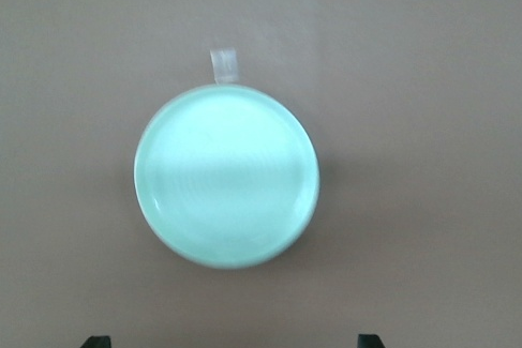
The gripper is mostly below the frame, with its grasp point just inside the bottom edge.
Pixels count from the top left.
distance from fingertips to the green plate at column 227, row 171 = 0.279m
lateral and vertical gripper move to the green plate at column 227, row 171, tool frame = left: 0.024m, up: 0.055m
